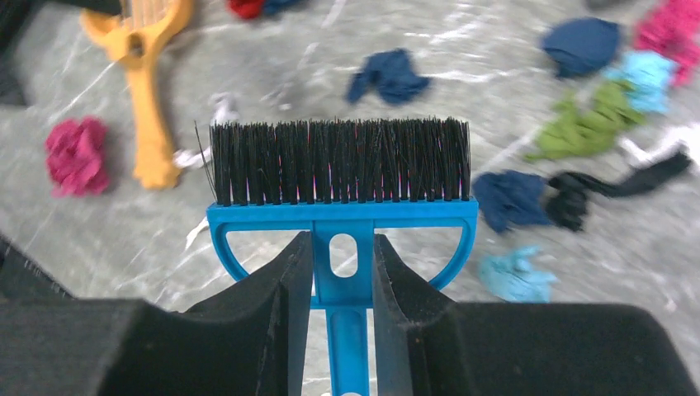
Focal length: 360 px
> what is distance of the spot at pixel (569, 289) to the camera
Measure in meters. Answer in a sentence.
The distance between the lens and the spot at pixel (569, 289) is 0.263 meters.
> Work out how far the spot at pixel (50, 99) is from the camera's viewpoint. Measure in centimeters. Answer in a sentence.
In this image, the depth of the spot at pixel (50, 99) is roughly 35.4 centimeters.
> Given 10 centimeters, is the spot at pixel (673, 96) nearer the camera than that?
No
